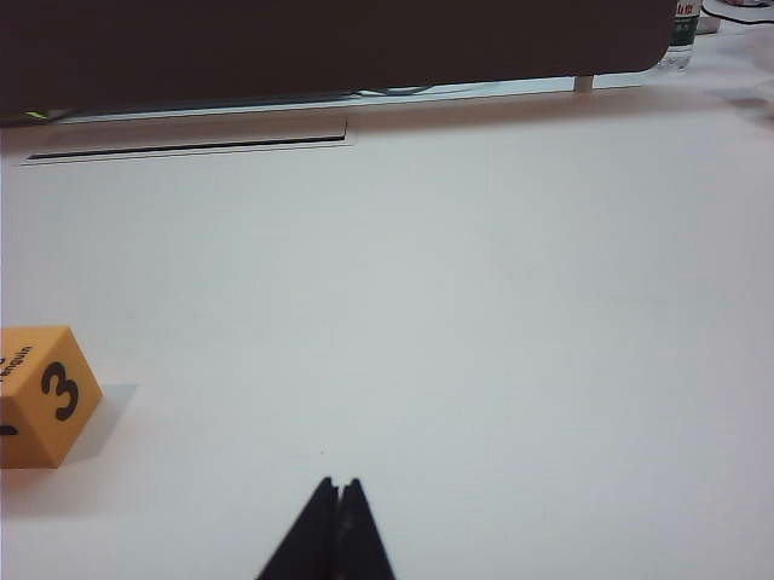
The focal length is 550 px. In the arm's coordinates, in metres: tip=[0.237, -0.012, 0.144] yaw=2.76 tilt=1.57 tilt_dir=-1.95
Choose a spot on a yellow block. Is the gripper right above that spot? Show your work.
Yellow block: pixel (38, 395)
Going straight down, the gripper lands: below the picture
Gap right in the picture ~ -0.163 m
Gap up in the picture ~ 0.126 m
Picture right, in the arm's axes = (cos(yaw), sin(yaw)) = (cos(2.76), sin(2.76)) = (-0.928, 0.372)
Picture up, in the arm's axes = (-sin(yaw), cos(yaw)) = (-0.372, -0.928)
Move = gap right * picture right + gap up * picture up = -0.163 * (-0.928, 0.372) + 0.126 * (-0.372, -0.928) = (0.104, -0.178) m
Goal = tip + move = (0.237, -0.012) + (0.104, -0.178) = (0.341, -0.190) m
Length of the move = sqrt(0.104**2 + (-0.178)**2) = 0.206 m
Lined up (within 0.02 m)? 0.206 >= 0.02, so no
